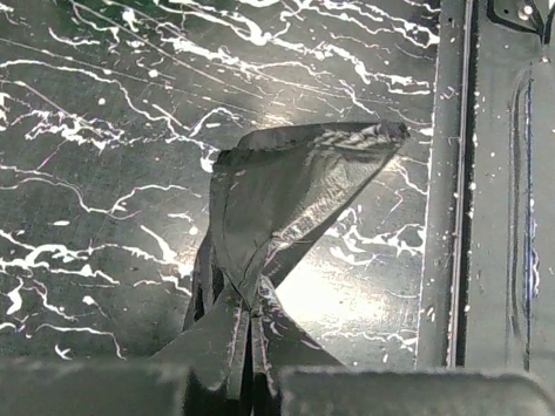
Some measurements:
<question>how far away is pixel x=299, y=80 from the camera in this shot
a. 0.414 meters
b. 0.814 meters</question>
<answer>a</answer>
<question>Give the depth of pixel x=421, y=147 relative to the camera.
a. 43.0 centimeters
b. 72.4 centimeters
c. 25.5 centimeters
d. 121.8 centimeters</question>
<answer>a</answer>
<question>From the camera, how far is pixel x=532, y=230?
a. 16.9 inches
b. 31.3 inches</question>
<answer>a</answer>
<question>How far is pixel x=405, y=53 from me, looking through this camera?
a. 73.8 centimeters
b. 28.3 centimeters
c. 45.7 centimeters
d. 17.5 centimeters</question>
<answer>c</answer>
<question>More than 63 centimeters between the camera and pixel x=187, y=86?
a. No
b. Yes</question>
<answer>a</answer>
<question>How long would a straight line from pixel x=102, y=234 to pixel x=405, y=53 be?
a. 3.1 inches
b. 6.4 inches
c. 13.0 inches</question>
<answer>c</answer>
